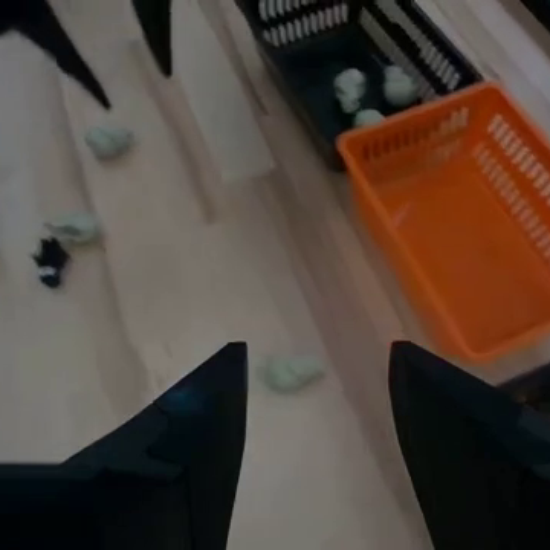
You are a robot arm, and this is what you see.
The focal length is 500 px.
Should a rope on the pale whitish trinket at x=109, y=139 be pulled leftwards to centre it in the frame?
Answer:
No.
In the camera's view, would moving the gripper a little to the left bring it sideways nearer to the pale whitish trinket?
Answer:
Yes.
